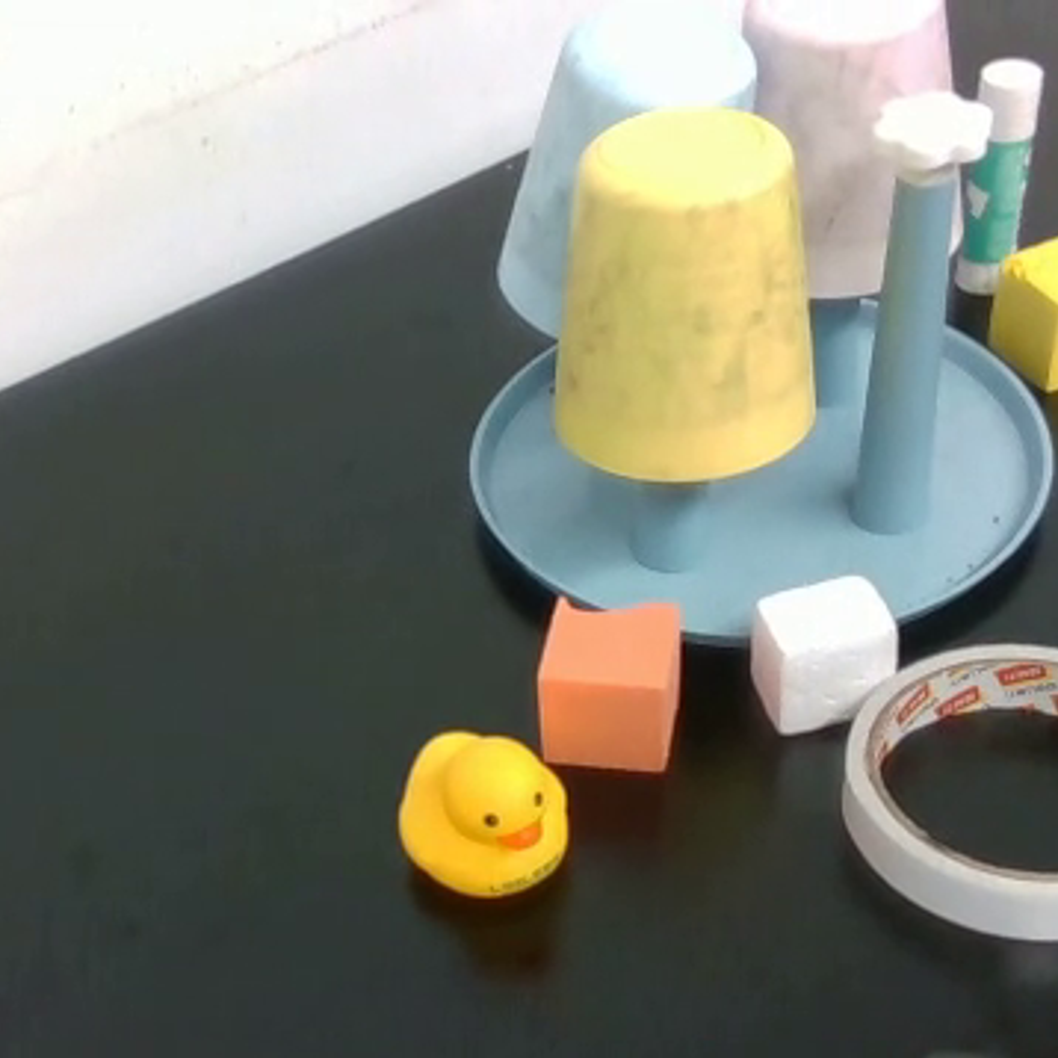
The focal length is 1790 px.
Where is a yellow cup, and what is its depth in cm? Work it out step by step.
Position in the image: (687, 370)
Edge pixels: (684, 110), (684, 480)
Span in pixels = 480 − 110 = 370 px
Actual span ≈ 10.4 cm
Depth = focal length × actual span ÷ span in pixels = 1790 × 10.4 ÷ 370 = 50.3 cm
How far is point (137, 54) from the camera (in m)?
0.701
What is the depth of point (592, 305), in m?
0.523
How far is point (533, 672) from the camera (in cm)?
57.4
